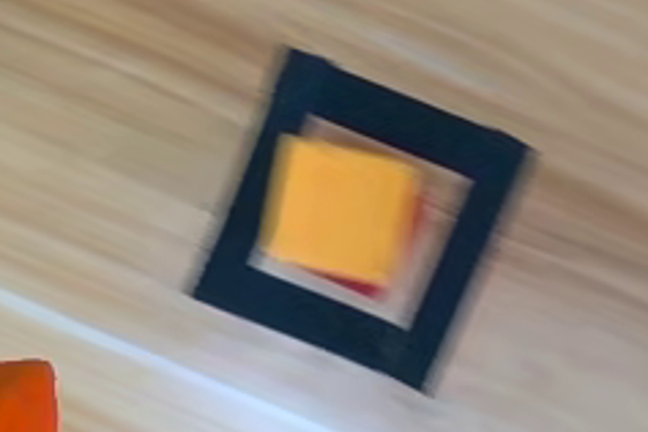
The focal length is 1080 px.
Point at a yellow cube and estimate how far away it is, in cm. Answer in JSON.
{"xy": [340, 209], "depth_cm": 33.0}
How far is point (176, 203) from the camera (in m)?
0.415
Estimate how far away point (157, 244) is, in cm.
41.7
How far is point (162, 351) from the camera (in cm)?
42.2
